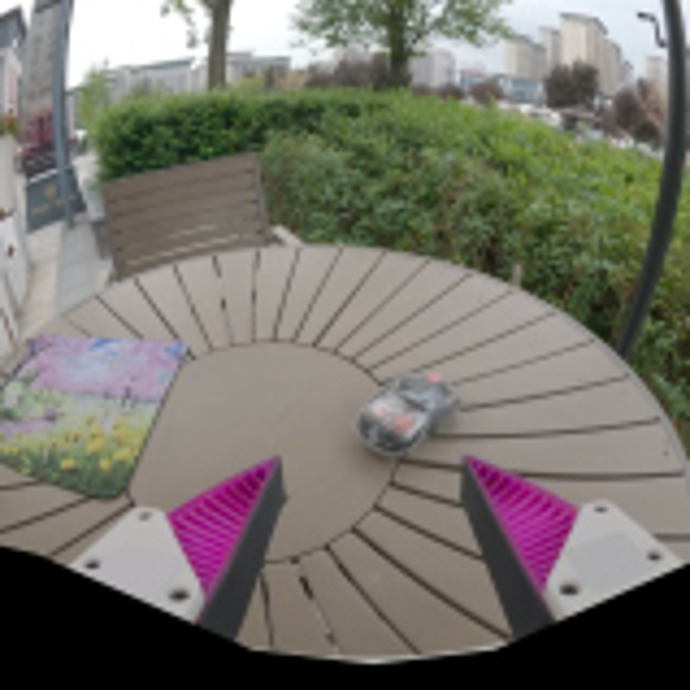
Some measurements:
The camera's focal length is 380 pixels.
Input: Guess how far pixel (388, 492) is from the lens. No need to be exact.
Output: About 11 inches.
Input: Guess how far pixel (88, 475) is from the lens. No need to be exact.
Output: About 10 inches.
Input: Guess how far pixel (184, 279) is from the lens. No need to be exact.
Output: About 22 inches.
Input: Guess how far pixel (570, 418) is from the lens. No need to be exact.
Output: About 12 inches.
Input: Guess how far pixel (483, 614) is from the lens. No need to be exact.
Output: About 7 inches.
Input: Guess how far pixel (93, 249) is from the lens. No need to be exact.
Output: About 110 inches.
